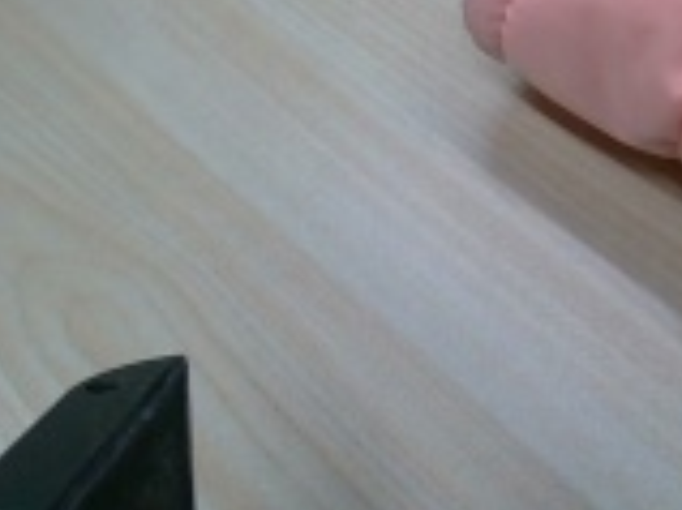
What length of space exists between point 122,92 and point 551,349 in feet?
0.331

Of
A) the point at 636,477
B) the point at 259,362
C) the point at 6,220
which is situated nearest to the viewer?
the point at 636,477

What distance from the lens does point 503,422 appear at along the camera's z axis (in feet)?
0.467

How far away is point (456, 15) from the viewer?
0.189 metres

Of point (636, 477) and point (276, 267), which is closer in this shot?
point (636, 477)

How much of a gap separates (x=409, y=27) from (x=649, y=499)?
104mm

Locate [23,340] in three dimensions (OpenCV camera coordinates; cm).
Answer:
(-5.5, 1.5, 16.6)

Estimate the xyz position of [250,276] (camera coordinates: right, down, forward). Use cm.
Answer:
(-1.5, 0.4, 16.5)

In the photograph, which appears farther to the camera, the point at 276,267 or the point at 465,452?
the point at 276,267

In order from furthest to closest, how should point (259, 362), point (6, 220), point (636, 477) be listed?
point (6, 220) → point (259, 362) → point (636, 477)

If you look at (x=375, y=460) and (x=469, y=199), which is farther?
(x=469, y=199)

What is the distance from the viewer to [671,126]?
0.450ft

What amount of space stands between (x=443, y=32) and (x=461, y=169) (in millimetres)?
34

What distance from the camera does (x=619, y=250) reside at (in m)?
0.155

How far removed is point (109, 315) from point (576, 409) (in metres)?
0.081

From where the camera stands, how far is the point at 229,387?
0.154 metres

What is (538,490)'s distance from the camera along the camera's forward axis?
136 mm

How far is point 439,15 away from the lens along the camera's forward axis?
0.189 metres

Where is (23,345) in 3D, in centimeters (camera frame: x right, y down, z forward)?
(-5.5, 1.6, 16.5)

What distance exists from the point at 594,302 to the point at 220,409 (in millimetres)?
63

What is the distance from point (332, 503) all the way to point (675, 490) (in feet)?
0.169

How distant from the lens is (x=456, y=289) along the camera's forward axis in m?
0.156

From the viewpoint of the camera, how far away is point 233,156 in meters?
0.179
